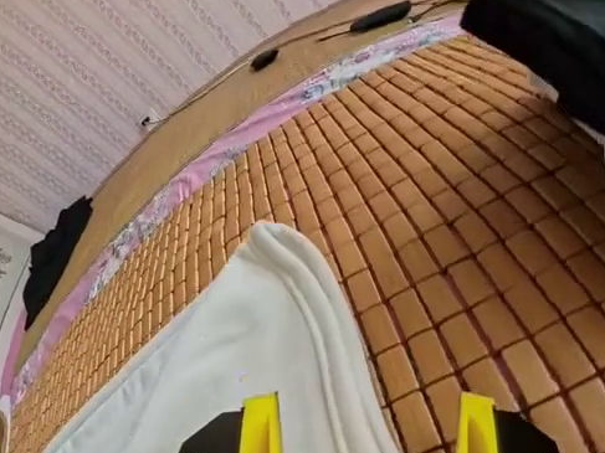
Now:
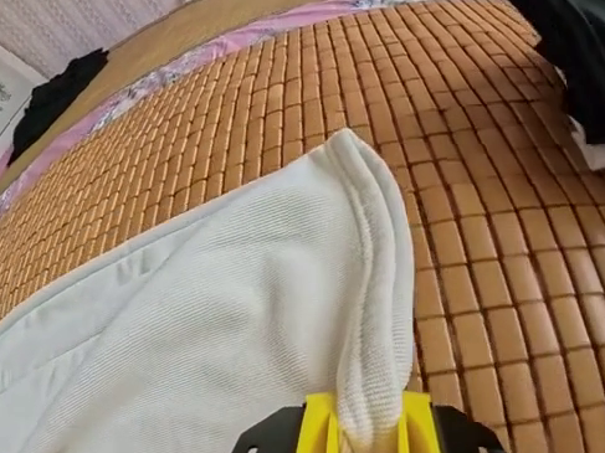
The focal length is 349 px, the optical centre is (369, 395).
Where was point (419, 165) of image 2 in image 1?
[447, 322]
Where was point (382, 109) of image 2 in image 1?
[376, 240]
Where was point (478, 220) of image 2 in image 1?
[549, 403]
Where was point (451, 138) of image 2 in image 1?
[478, 261]
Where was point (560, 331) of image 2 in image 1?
out of view
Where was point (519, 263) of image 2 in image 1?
out of view
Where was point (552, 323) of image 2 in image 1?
out of view
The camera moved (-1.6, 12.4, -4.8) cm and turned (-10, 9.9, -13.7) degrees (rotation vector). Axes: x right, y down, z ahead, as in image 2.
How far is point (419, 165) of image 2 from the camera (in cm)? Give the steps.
Match in image 1: (447, 322)
Lens distortion: too large to triangulate
Depth by eye: about 26.5 cm
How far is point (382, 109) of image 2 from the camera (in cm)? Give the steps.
Match in image 1: (376, 240)
Lens distortion: too large to triangulate
Depth by eye: about 28.9 cm
